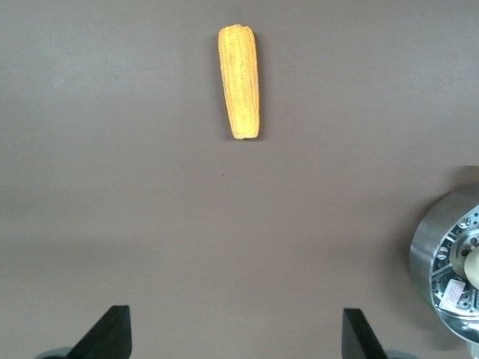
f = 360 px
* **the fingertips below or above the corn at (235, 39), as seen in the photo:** below
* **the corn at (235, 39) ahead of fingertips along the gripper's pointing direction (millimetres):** 344
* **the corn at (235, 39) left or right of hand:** left
